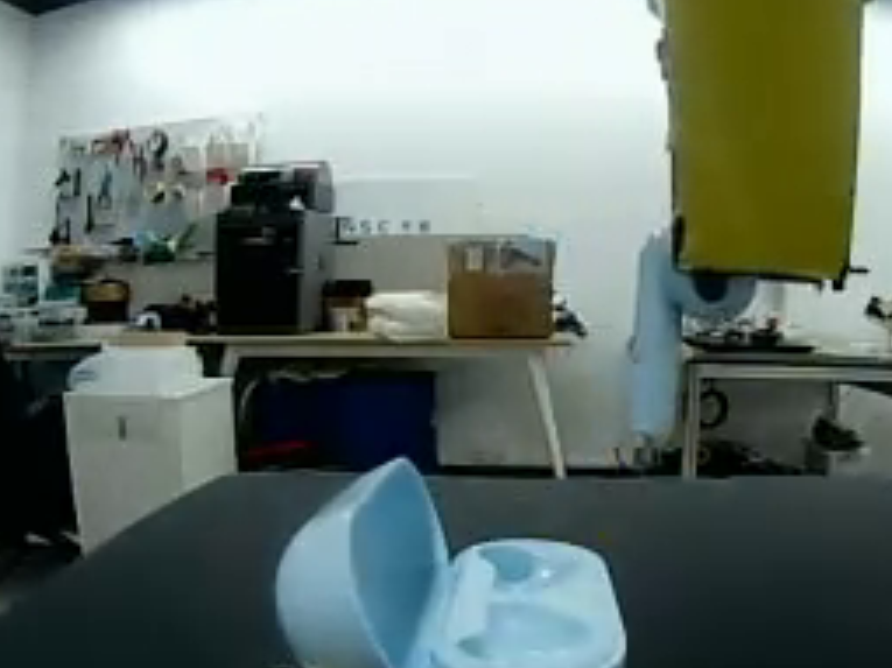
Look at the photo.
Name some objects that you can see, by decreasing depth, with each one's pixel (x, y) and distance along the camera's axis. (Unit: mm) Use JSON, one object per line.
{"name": "black coffee machine", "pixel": [278, 229], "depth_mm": 2522}
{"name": "cardboard box", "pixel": [498, 288], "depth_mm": 2449}
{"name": "white cabinet", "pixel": [127, 456], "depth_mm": 1969}

